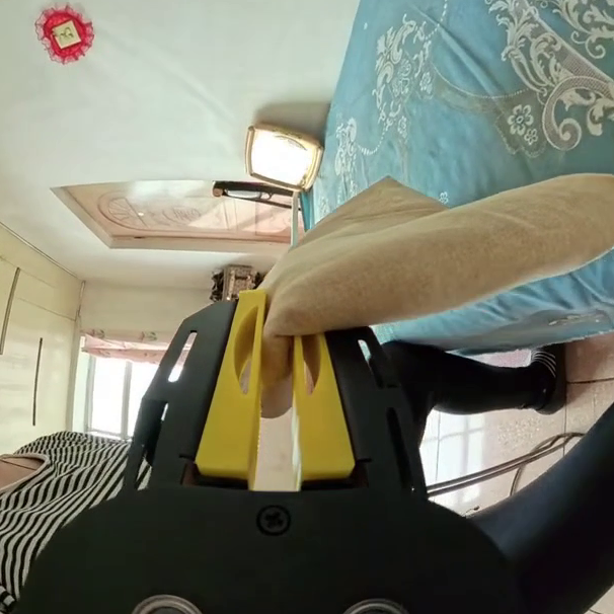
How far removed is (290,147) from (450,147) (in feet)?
3.070

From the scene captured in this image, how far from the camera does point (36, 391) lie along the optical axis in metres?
2.125

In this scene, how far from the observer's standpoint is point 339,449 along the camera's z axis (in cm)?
6.5

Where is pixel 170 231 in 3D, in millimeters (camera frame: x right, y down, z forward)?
(-1117, -631, 2128)

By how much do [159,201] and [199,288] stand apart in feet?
5.109

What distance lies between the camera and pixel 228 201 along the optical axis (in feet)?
5.607

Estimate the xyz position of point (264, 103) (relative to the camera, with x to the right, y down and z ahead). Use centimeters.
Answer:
(-14.4, -79.4, 94.1)

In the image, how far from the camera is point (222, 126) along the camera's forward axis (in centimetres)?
104.2

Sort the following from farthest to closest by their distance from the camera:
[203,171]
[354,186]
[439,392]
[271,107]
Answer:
[203,171] > [271,107] > [354,186] > [439,392]

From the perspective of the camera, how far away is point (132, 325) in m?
2.965

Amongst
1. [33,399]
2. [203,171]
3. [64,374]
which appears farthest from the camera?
[64,374]

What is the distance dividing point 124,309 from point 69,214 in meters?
1.640

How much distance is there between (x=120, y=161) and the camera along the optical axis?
1.166 m

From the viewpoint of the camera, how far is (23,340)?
1968 mm

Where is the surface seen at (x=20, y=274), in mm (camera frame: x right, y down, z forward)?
(-2793, -326, 1874)

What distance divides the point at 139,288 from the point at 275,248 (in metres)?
1.901

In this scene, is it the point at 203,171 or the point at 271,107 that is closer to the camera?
the point at 271,107

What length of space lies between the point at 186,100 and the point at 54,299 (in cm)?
296.2

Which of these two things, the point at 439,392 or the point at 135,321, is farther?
the point at 135,321

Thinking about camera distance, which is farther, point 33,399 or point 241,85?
point 33,399

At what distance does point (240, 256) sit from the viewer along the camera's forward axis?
236.8 centimetres

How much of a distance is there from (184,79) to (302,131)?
0.527 m

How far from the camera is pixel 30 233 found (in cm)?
176.1
